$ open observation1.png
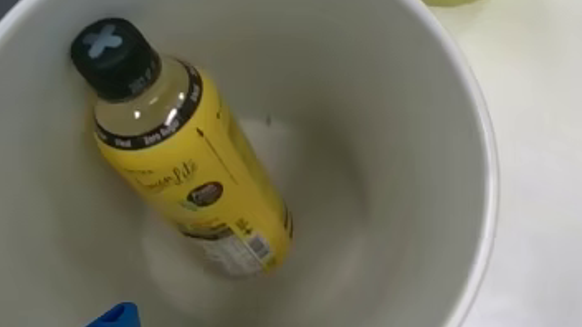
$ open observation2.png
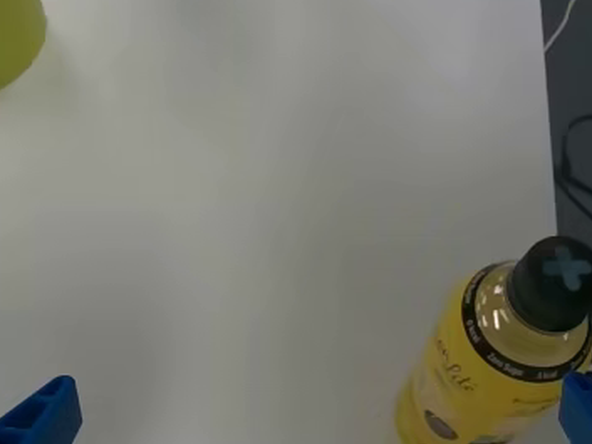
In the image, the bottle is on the right.
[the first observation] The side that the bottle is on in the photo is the left.
